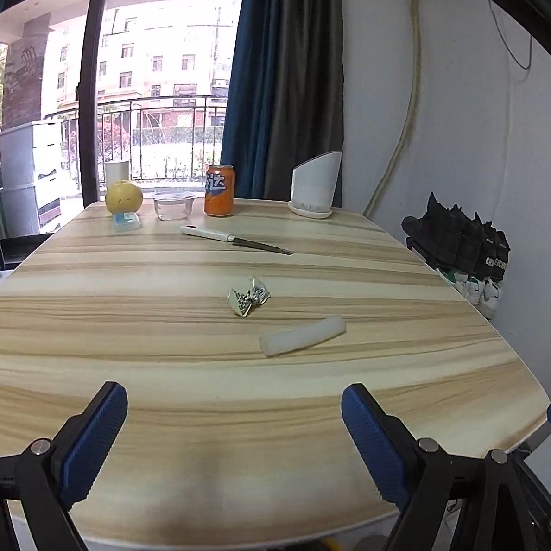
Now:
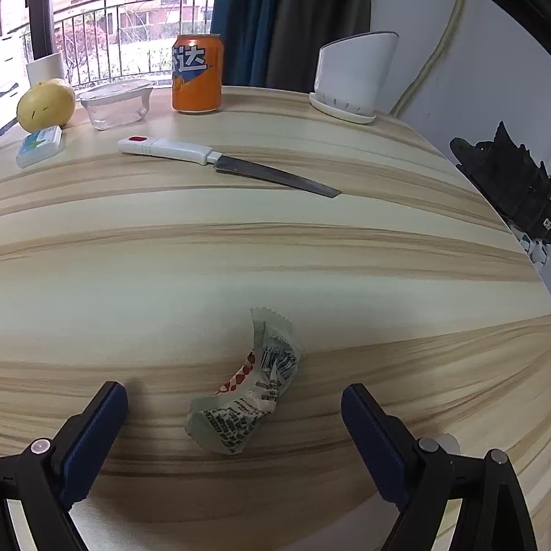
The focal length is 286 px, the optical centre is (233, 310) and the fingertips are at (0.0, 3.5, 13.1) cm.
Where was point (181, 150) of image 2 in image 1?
[215, 234]
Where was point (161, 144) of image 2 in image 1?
[203, 231]
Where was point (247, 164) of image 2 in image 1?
[249, 242]
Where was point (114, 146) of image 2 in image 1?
[174, 229]
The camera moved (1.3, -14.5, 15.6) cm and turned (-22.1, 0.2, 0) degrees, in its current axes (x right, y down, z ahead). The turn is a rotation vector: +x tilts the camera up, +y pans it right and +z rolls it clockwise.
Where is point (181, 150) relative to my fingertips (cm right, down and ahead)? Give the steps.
Same point in image 1: (215, 234)
Lens distortion: too large to triangulate
Depth ≈ 21.3 cm
Right of the camera ≈ -4.4 cm
Down from the camera ≈ -13.5 cm
Offset = (right, down, depth) - fingertips = (-4.4, -13.5, 21.3) - (0.0, 3.5, 13.1) = (-4.4, -17.0, 8.2) cm
If I closed now, would that point be between the fingertips? no
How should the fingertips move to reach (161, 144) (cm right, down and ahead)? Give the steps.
Same point in image 1: (203, 231)
Lens distortion: too large to triangulate
Depth ≈ 21.6 cm
Right of the camera ≈ -6.3 cm
Down from the camera ≈ -14.6 cm
Offset = (right, down, depth) - fingertips = (-6.3, -14.6, 21.6) - (0.0, 3.5, 13.1) = (-6.3, -18.1, 8.5) cm
If I closed now, would that point be between the fingertips? no
